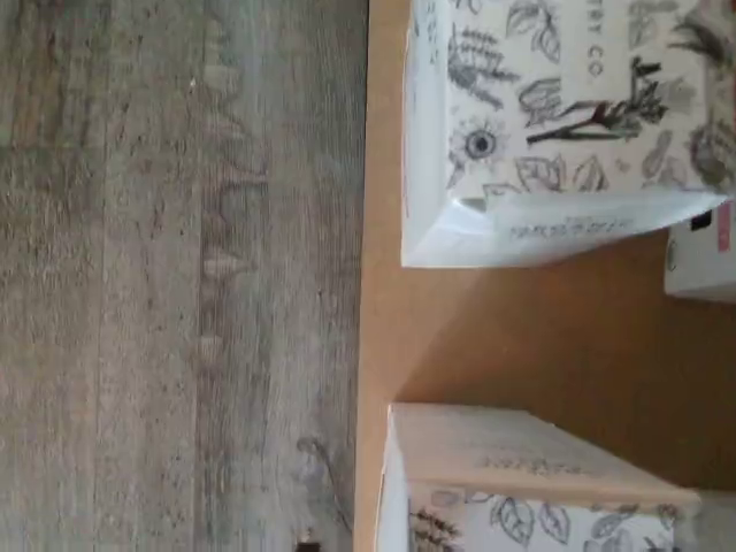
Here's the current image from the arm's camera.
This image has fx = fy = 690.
Query: What's the depth to the point at (270, 406), in meters?
Result: 0.398
Query: Depth to the point at (706, 361), please. Report lengths in meters.
Result: 0.334
Query: The point at (582, 69) is how far from the camera, in meters?
Result: 0.150
Query: How far away does the point at (50, 337) sit from the point where this was shot, in meters?
Result: 0.393
Query: Could you work out the distance between the point at (292, 422) and the point at (270, 406), in meters?
Result: 0.016
Query: What's the distance from my viewpoint to the point at (708, 336), in meters?
Result: 0.334
Query: I'd like to know which is nearer the camera: the point at (292, 422) or the point at (487, 481).
Result: point at (487, 481)
